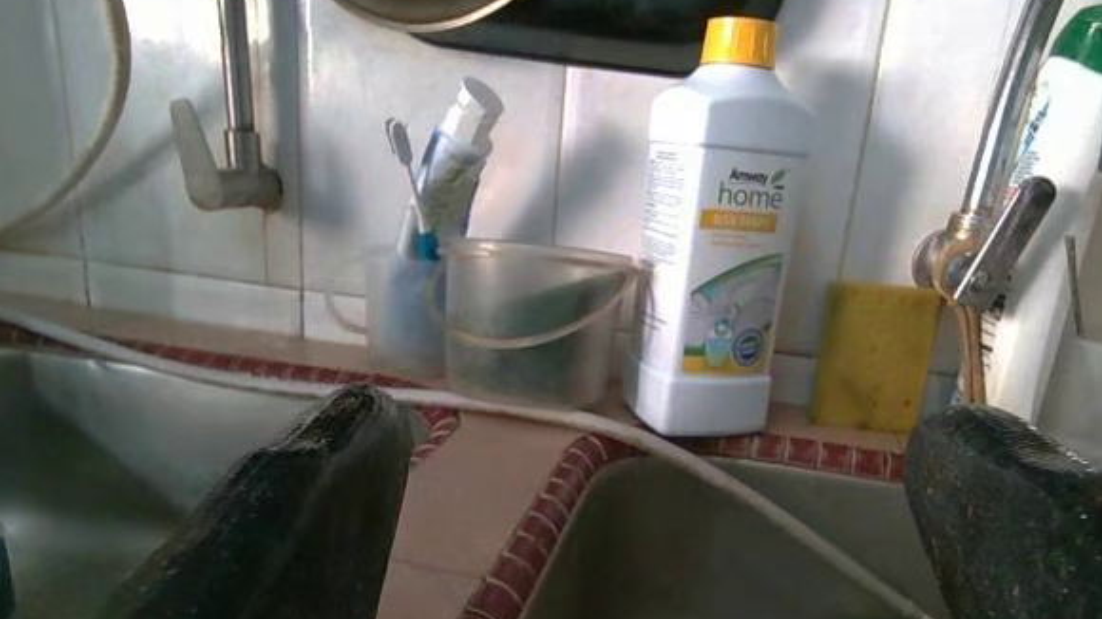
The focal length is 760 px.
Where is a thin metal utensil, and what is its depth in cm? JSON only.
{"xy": [1072, 243], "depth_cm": 40.3}
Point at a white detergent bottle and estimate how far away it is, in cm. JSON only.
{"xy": [730, 131], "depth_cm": 39.4}
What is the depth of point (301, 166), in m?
0.548
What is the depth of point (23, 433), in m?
0.536
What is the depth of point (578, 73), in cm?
49.6
